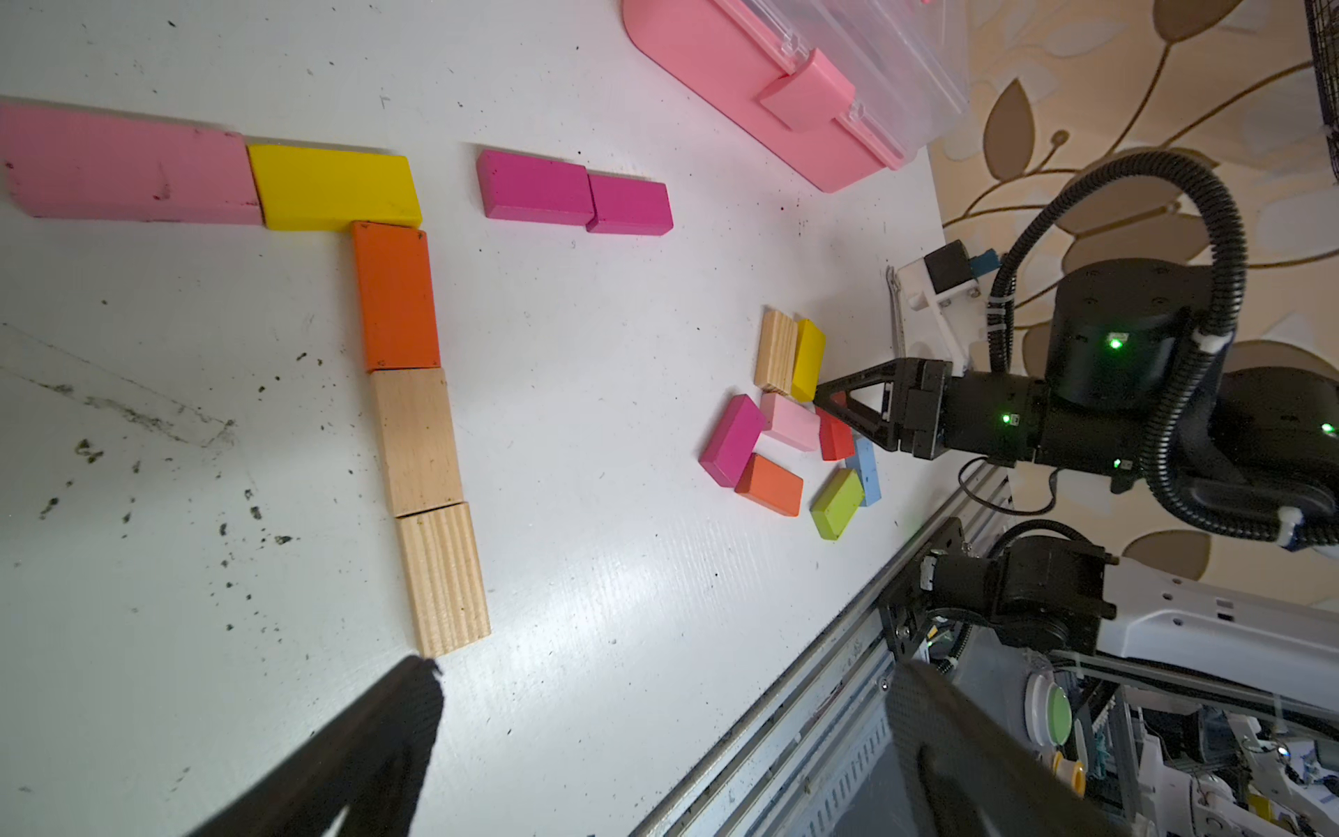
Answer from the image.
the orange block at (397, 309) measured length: 60 millimetres
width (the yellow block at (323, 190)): 32 millimetres
